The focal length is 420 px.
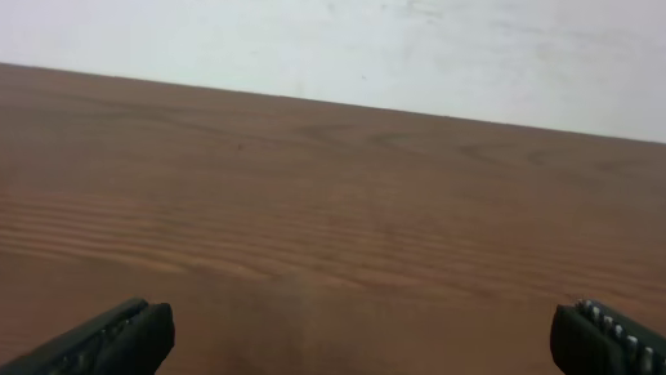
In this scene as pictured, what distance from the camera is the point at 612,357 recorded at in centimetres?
7.6

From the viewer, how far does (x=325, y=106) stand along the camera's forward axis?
1.966ft

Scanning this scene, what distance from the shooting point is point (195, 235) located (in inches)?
14.10

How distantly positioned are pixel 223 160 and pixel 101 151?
12.4cm

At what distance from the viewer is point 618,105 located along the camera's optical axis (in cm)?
57.8

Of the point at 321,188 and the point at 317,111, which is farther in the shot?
the point at 317,111

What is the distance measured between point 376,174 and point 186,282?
8.99 inches

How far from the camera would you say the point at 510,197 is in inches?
17.62

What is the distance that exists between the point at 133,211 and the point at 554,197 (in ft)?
1.411

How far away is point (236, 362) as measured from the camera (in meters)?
0.266

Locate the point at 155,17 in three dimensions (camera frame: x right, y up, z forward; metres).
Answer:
(-0.228, 0.220, 0.549)

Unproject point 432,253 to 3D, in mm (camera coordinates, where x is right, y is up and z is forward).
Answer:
(87, -57, 364)

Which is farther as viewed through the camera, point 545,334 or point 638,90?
point 638,90

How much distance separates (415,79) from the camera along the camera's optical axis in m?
0.574

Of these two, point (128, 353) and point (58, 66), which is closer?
point (128, 353)

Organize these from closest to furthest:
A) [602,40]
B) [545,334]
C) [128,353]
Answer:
[128,353] → [545,334] → [602,40]

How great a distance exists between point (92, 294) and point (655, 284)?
0.454 m

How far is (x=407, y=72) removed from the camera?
0.570 meters

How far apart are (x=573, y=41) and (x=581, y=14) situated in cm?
3.5

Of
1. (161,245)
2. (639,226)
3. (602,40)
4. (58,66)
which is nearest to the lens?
(161,245)

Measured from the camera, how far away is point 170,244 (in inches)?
13.67

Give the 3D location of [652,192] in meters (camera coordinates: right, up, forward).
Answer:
(0.393, -0.007, 0.483)

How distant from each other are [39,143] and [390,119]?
16.12 inches
